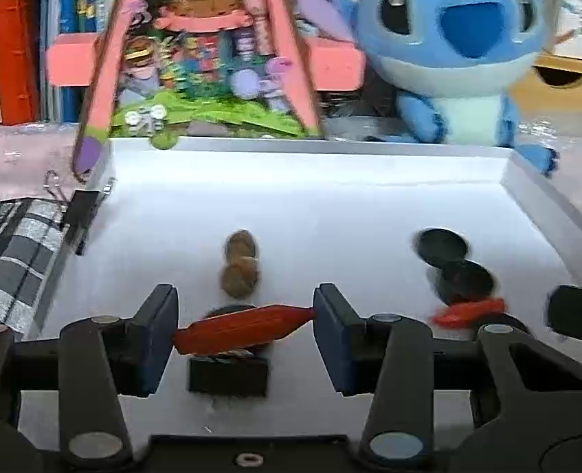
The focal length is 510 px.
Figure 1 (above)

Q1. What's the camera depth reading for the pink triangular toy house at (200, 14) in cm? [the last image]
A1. 30.5 centimeters

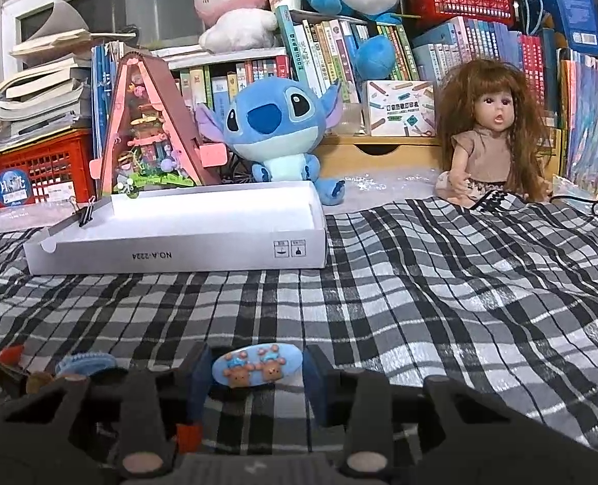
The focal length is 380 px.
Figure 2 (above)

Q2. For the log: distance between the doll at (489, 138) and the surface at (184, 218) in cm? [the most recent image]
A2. 45.5 centimeters

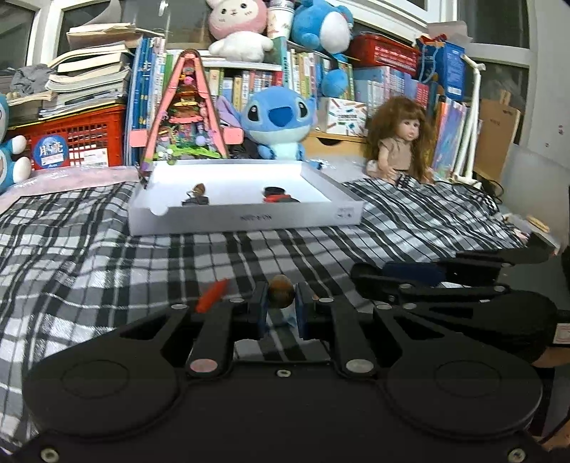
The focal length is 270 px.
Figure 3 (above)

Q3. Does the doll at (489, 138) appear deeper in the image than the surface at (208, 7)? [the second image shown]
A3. no

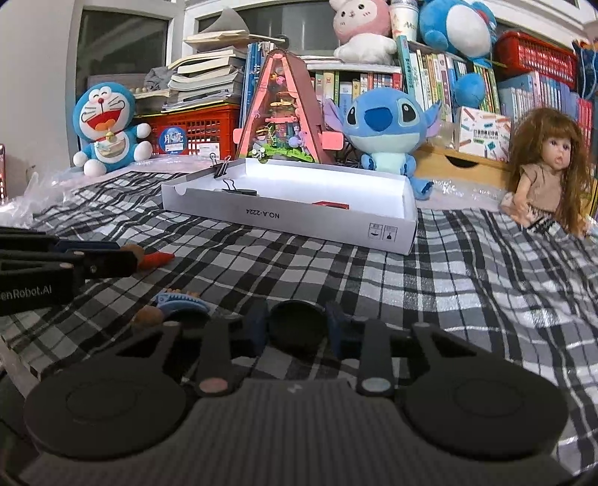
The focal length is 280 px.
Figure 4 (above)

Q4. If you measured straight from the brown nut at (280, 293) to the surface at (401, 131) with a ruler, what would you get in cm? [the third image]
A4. 59.7 centimeters

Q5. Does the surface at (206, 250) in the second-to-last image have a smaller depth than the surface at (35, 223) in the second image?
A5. yes

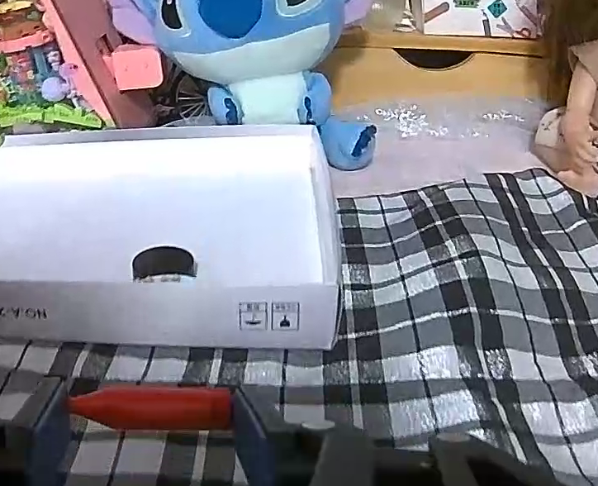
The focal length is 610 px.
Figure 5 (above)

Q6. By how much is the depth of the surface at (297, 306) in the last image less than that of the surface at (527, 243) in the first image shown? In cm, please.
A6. 5.2 centimeters

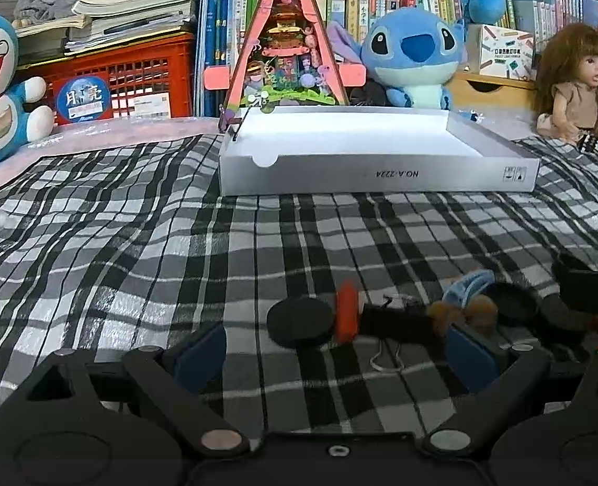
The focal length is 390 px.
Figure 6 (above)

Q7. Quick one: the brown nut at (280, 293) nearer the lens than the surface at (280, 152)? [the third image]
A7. yes

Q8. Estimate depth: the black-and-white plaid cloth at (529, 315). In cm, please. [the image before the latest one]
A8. 29.6 centimeters

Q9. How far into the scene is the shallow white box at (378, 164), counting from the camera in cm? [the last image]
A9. 31.3 centimeters

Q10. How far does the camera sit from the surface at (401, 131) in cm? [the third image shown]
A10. 58.5 centimeters

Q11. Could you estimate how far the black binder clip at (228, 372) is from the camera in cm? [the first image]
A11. 20.3 centimeters

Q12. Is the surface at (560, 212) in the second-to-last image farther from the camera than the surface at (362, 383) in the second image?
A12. yes

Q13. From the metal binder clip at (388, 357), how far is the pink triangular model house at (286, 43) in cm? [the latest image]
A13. 44.8 centimeters

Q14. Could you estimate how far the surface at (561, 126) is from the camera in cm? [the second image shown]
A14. 58.8 centimeters

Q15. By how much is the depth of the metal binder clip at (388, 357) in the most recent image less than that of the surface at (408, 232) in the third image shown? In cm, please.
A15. 19.0 centimeters

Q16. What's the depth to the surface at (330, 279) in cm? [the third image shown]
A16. 24.7 centimeters

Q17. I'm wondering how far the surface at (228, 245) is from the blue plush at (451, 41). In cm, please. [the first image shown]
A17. 20.0 centimeters

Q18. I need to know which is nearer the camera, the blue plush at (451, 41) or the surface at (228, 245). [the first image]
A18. the surface at (228, 245)

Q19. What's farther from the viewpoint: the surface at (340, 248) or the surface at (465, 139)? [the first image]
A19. the surface at (465, 139)

